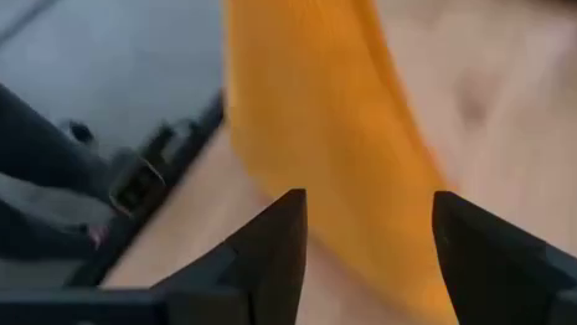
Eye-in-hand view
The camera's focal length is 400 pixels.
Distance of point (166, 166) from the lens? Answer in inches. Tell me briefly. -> I'd say 15.6 inches.
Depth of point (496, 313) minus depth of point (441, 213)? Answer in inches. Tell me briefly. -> About -1.0 inches.
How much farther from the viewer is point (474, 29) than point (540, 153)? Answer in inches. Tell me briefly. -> The gap is 3.1 inches.
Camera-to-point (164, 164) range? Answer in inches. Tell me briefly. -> Looks like 15.5 inches.
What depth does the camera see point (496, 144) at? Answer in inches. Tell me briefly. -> I'd say 14.3 inches.
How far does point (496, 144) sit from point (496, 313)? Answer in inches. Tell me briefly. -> Roughly 13.1 inches in a straight line.
